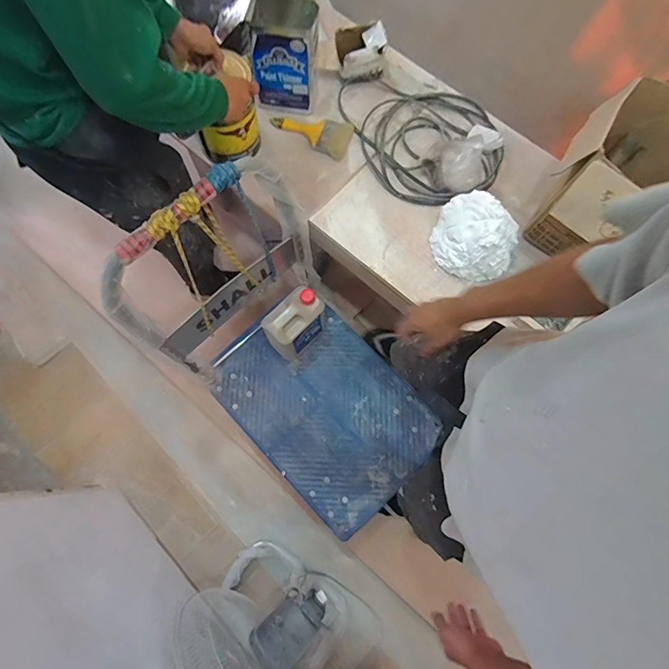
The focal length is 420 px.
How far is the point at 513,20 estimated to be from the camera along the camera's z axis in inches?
45.48

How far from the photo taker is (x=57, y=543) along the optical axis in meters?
0.912

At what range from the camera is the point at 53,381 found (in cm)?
147.0

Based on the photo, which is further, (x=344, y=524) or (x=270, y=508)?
(x=270, y=508)

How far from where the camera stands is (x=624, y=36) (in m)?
1.017

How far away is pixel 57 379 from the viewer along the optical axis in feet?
4.837

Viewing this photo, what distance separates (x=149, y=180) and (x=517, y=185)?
0.934m

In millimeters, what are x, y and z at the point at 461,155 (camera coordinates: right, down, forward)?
(300, -422, 1031)

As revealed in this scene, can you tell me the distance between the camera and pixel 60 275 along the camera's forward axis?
5.024ft

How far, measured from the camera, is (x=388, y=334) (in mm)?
1489

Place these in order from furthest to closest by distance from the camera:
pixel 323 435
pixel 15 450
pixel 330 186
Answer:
pixel 15 450
pixel 323 435
pixel 330 186

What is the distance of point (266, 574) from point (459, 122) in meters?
1.459

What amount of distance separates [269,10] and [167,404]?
120.1 cm

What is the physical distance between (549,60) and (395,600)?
1613mm

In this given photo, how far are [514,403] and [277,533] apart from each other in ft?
3.959

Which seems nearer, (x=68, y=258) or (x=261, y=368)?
(x=261, y=368)

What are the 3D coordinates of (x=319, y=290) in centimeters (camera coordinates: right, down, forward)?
(-5.6, -15.9, 156.6)

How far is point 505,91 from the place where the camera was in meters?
1.332

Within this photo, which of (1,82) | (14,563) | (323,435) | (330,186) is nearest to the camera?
(1,82)

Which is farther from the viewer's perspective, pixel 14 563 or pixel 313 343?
pixel 313 343

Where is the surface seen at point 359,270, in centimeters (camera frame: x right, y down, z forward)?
(6.7, -17.1, 115.1)

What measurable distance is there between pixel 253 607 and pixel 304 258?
3.289ft

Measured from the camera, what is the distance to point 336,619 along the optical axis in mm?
1234
